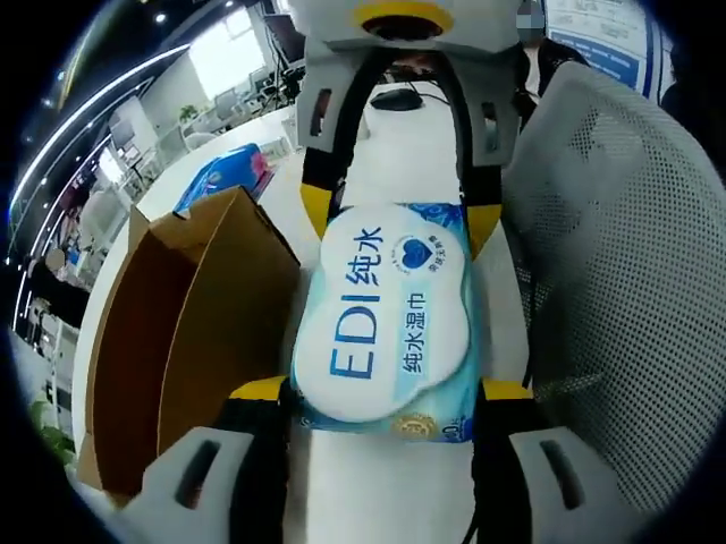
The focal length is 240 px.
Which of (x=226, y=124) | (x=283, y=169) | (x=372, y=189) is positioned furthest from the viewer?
(x=226, y=124)

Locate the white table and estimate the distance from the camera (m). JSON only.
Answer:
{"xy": [391, 153], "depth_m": 0.270}

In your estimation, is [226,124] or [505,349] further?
[226,124]

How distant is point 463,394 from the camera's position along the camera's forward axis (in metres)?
0.082

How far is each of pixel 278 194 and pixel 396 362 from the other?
0.259m

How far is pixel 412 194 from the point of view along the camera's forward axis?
223mm

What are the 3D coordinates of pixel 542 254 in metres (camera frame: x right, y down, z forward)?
(0.125, -0.017, 0.149)

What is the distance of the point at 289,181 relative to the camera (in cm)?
27.7

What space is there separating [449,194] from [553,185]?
10.1 cm

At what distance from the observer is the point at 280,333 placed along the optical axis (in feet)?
0.533

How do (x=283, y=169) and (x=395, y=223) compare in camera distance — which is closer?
(x=395, y=223)

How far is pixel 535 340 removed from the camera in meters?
0.132

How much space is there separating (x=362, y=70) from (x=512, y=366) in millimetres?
186

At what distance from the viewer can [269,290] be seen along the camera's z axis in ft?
0.496

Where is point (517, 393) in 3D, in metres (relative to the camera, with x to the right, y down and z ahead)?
(0.056, 0.047, 0.075)

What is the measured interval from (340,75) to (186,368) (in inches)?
6.04

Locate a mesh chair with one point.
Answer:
(618, 272)

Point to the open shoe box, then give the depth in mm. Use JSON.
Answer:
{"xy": [187, 329], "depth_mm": 81}

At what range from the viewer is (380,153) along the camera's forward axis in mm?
274

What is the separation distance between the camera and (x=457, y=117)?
92mm
